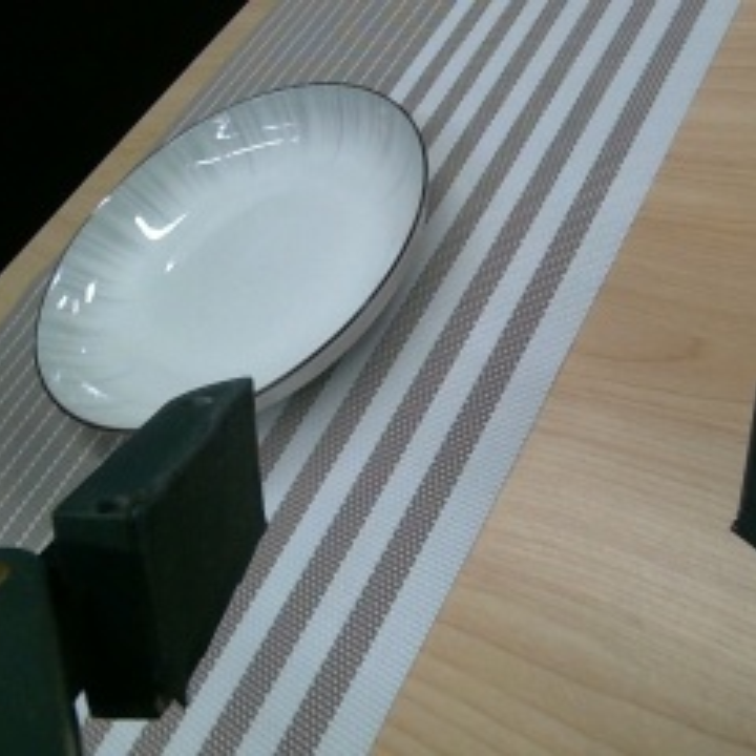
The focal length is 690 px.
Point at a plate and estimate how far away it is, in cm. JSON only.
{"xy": [228, 275], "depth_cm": 31.0}
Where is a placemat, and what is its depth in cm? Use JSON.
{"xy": [546, 86], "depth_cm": 30.2}
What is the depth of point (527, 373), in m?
0.226
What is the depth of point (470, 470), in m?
0.215
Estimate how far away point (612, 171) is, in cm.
26.1
